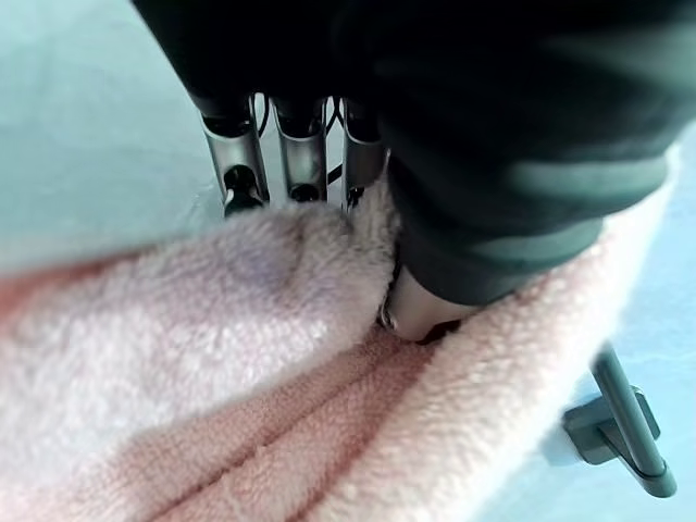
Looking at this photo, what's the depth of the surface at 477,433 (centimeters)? 9.5 cm
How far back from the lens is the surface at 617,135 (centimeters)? 6.4 cm
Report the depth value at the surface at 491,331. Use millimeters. 96 mm
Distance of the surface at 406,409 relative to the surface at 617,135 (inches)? 3.3 in
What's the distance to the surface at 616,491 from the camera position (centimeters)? 30.6 cm
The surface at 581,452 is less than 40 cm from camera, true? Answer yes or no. Yes
